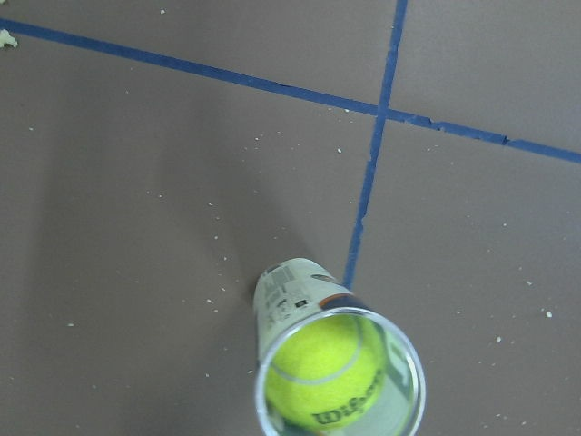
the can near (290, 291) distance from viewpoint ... 9.9 inches
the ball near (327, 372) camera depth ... 10.2 inches
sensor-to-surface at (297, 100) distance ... 15.4 inches
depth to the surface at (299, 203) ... 15.6 inches
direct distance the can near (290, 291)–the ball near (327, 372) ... 2.2 inches
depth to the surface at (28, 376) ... 14.9 inches
